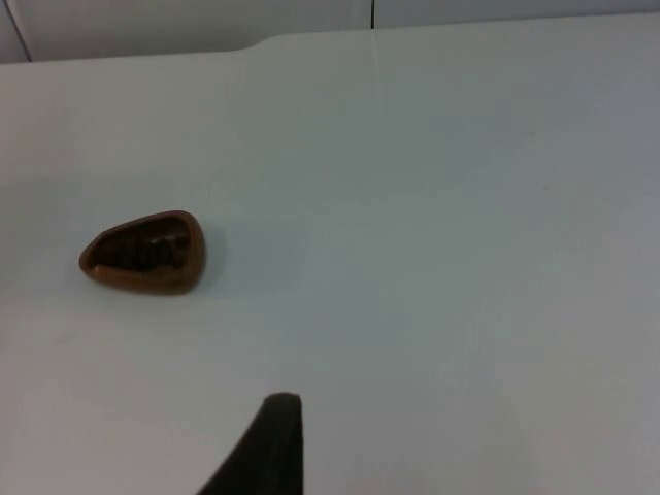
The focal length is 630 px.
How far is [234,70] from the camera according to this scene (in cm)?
68.0

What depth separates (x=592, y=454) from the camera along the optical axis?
39.4 centimetres

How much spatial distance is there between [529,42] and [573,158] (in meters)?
0.19

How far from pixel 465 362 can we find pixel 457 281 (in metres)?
0.07

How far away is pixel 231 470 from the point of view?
0.293 feet

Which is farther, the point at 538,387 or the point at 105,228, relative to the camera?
the point at 105,228

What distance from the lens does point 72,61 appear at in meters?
0.70

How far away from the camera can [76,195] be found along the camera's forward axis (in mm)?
562

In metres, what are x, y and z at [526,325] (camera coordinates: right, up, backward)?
(0.143, -0.043, -0.456)

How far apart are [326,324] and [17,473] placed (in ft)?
0.73

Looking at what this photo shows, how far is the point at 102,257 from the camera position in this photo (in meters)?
0.49

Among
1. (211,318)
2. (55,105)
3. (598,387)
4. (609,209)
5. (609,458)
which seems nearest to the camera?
(609,458)

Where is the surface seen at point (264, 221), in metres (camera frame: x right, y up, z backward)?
(-0.055, 0.038, -0.533)

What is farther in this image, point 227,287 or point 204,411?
point 227,287

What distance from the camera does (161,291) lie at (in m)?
0.48

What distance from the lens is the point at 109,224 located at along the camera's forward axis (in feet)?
1.76

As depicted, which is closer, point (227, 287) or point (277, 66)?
point (227, 287)

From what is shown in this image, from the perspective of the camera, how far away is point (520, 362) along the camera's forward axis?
1.434ft

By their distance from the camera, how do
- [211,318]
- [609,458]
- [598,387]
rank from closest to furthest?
1. [609,458]
2. [598,387]
3. [211,318]

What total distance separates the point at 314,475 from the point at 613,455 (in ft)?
0.61

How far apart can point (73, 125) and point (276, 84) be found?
0.679ft

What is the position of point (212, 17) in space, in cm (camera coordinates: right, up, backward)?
(-12.8, 27.5, -70.1)

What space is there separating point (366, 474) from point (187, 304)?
18.8cm
